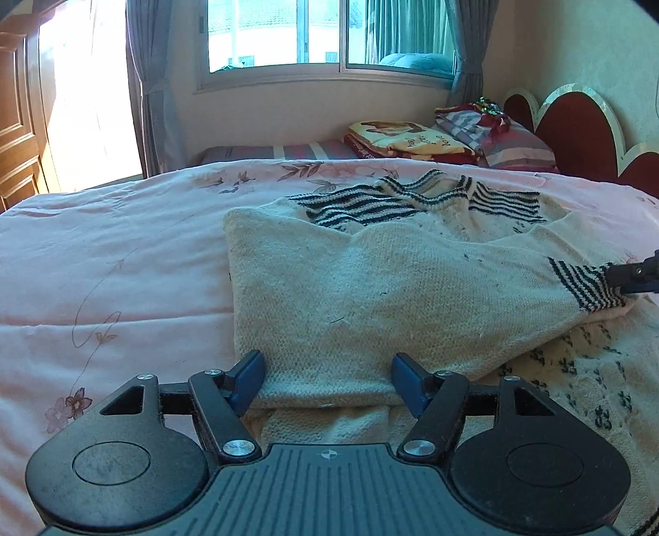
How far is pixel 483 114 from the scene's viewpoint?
128.9 centimetres

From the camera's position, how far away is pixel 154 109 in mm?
1265

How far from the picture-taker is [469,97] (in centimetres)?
158.7

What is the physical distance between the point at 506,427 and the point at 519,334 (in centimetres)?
11.8

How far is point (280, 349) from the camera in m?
0.163

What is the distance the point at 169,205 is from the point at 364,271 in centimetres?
26.2

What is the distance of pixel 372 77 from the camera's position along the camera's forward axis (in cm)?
154.3

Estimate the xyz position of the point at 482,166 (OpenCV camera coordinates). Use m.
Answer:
(0.713, -0.574, 1.255)

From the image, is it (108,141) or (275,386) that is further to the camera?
(108,141)

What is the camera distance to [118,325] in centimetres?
18.1

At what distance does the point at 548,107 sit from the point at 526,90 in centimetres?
30.7

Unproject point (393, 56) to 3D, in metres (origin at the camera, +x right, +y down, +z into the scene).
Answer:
(0.501, -1.877, 1.954)

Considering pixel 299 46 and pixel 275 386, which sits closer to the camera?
pixel 275 386

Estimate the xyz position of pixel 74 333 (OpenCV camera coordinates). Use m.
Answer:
(-0.192, 0.034, 0.171)

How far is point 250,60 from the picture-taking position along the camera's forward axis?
4.840 ft

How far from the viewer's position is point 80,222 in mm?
302

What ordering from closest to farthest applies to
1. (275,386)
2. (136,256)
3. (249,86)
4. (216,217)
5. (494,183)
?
(275,386) → (136,256) → (216,217) → (494,183) → (249,86)

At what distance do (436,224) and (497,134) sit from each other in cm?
131.4

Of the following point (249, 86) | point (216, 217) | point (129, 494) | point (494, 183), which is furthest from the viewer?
point (249, 86)

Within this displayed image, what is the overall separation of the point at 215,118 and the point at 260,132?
29.2 centimetres

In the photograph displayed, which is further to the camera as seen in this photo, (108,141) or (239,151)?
(108,141)

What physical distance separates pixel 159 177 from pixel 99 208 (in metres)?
0.105

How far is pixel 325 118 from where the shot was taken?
1.625 m
